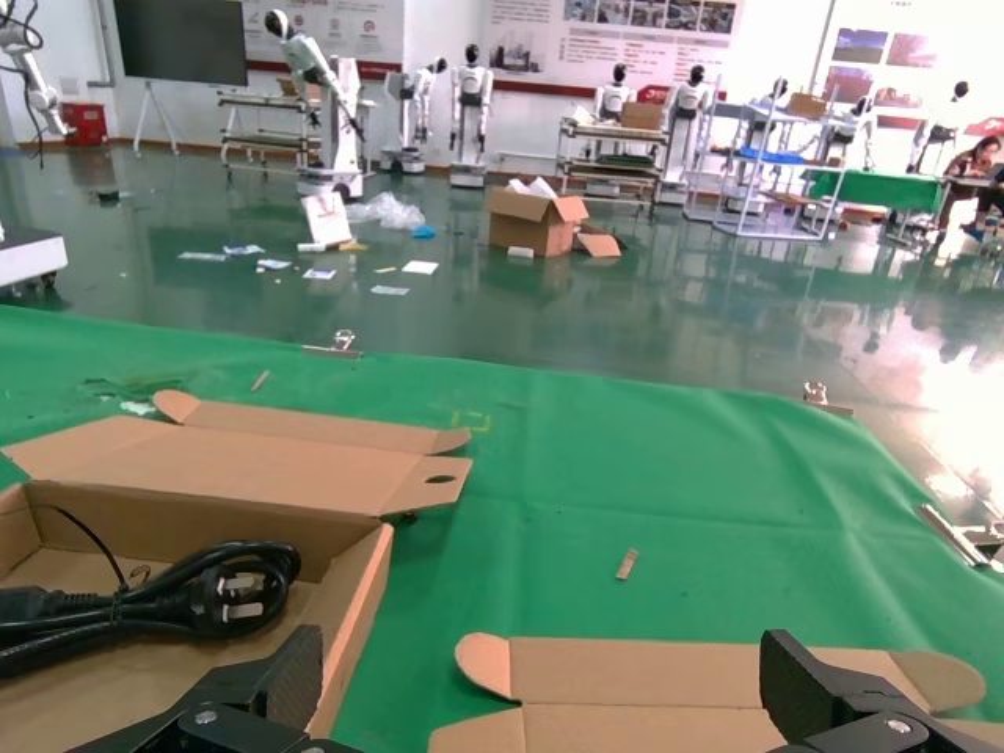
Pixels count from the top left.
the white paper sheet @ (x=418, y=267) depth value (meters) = 3.72
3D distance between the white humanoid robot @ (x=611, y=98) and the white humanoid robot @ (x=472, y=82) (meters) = 1.26
